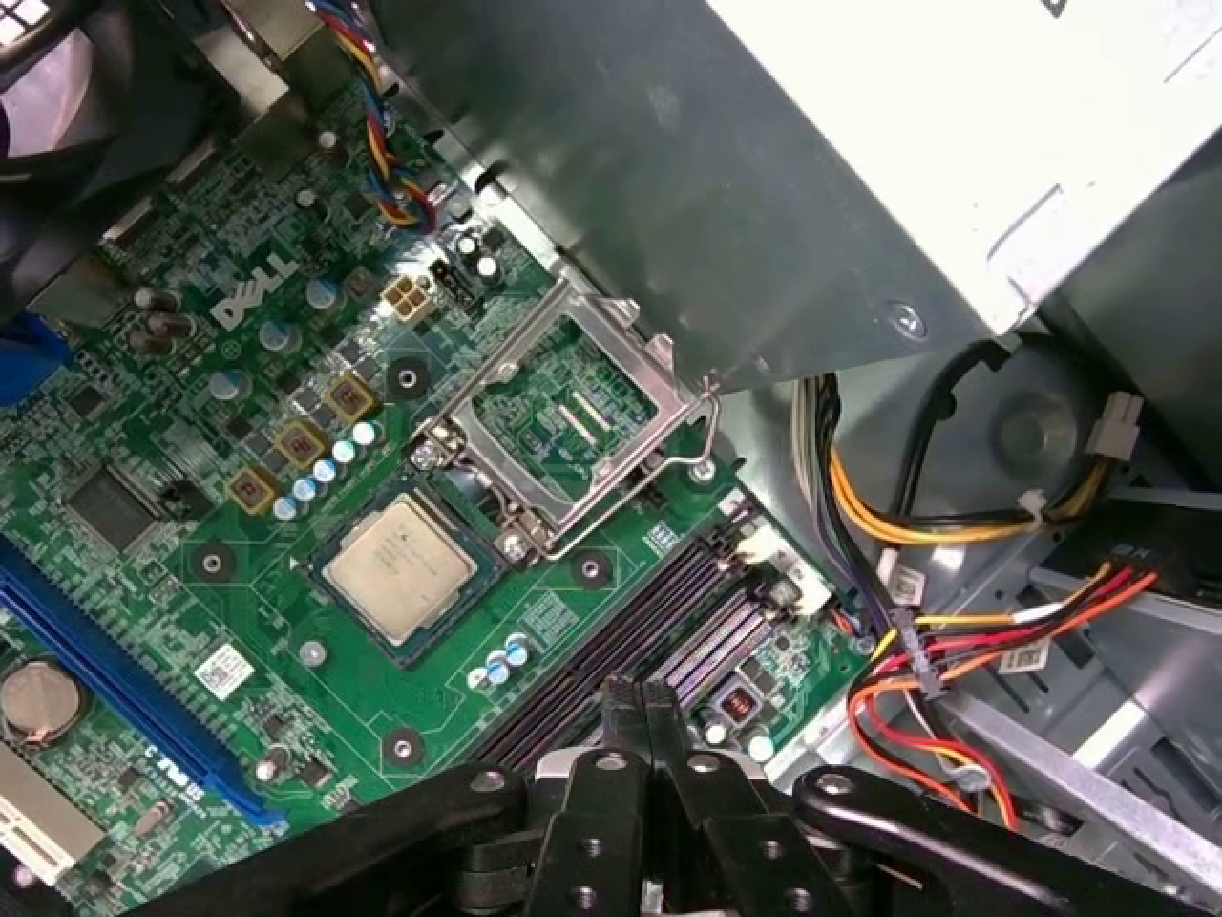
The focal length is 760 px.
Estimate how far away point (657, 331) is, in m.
0.203
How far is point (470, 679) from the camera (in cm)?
21.8
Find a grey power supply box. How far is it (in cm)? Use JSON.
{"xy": [802, 174], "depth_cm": 8.7}
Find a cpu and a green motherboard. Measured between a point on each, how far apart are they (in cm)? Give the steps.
Cpu: pixel (403, 570), depth ≈ 20.8 cm
Green motherboard: pixel (174, 362), depth ≈ 20.6 cm
Difference across the image ≈ 8.5 cm
Depth difference = 20.8 - 20.6 = 0.2 cm
Distance = sqrt(difference across the image^2 + depth difference^2) = sqrt(8.5^2 + 0.2^2) = 8.5 cm
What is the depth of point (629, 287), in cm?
19.2
